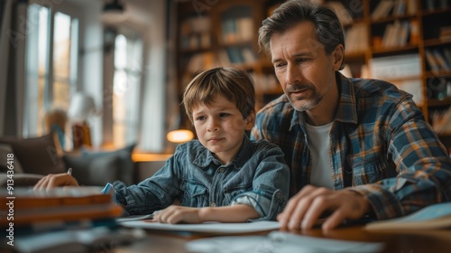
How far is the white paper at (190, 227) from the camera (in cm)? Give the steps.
Endpoints: (125, 226), (279, 226)
Actual span: about 23.2 cm
Span in pixels = 279 - 125 = 154 px
Focal length: about 430 px
Depth = focal length * actual span / span in pixels = 430 * 23.2 / 154 = 64.8 cm
